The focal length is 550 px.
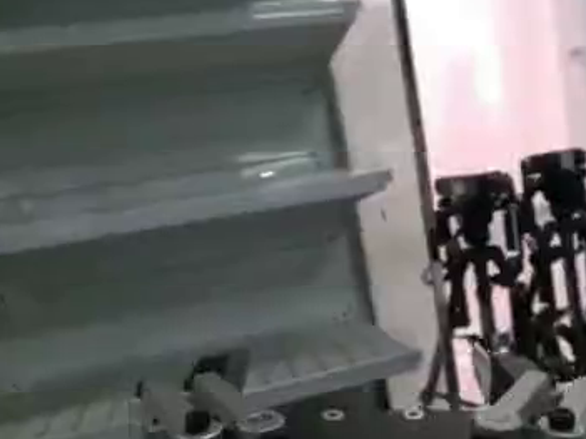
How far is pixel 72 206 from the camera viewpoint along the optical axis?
1293 millimetres

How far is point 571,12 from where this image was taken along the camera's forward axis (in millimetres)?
1873

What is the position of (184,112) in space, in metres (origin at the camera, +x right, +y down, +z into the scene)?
(-0.262, -0.261, 1.363)

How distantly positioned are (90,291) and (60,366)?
180mm

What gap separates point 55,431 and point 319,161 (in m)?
0.838

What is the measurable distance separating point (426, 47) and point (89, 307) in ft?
4.141

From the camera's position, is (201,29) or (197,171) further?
(197,171)

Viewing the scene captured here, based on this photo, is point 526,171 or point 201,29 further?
point 526,171

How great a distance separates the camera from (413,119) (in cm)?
97.0

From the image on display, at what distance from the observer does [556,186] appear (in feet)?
4.354

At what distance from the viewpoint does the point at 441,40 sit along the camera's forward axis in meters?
1.767

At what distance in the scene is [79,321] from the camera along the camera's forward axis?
4.221 ft

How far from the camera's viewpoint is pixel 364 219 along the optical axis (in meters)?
1.363

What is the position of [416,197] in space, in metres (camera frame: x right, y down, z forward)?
(0.226, -0.039, 0.988)

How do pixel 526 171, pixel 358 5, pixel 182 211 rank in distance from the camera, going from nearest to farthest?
pixel 182 211 < pixel 358 5 < pixel 526 171

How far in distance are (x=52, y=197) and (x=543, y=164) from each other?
1155 mm

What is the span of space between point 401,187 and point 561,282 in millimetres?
575

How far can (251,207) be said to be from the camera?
102.6 centimetres

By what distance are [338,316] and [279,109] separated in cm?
54.7

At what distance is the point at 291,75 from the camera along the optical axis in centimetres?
141.5

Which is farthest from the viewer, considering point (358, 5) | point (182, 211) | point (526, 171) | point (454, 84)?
point (454, 84)

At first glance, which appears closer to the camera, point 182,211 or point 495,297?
point 182,211

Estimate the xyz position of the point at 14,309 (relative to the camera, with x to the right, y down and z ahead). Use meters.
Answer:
(-0.621, 0.202, 1.265)
